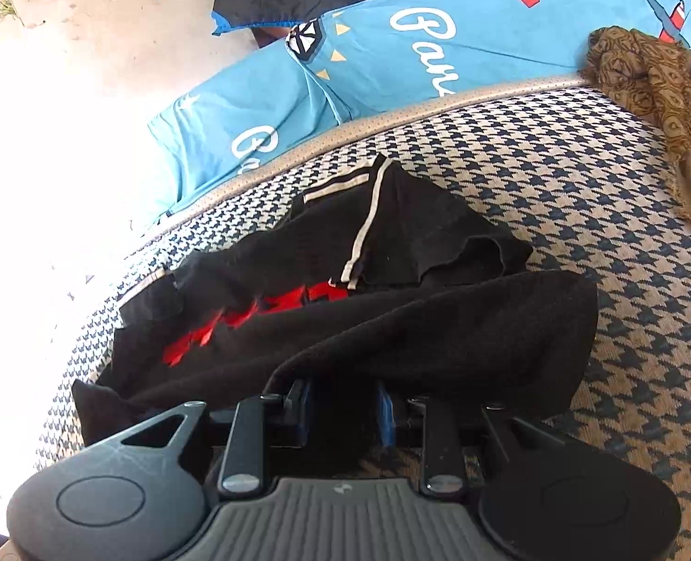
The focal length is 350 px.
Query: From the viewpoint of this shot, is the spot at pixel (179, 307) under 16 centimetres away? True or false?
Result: False.
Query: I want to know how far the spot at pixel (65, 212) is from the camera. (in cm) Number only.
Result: 58.5
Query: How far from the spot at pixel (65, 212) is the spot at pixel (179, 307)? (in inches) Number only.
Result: 22.3
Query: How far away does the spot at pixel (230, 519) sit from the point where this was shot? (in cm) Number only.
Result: 4.4
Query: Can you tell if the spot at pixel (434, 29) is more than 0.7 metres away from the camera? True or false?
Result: False.
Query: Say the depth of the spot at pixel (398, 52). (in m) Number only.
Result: 0.385
